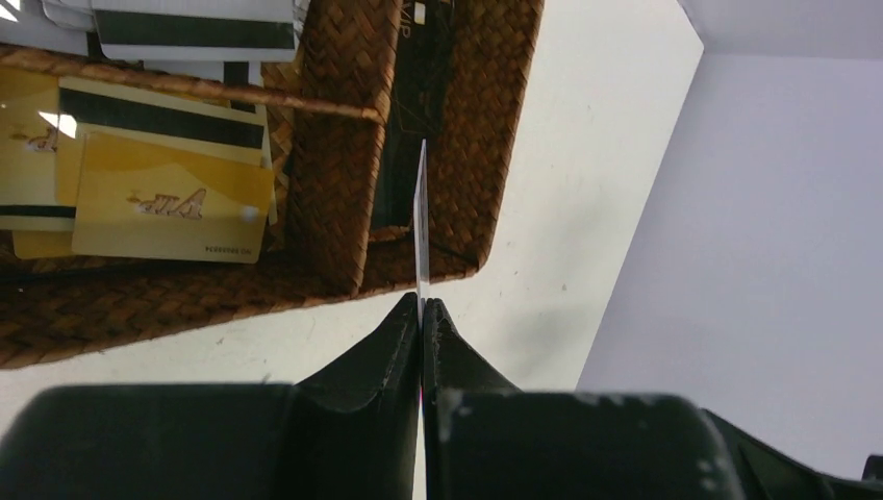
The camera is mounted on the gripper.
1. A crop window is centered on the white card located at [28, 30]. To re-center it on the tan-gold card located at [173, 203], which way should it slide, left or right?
right
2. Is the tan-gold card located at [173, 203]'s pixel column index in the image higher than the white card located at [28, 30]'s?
yes
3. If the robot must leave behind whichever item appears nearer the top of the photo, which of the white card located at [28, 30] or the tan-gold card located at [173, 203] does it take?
the tan-gold card
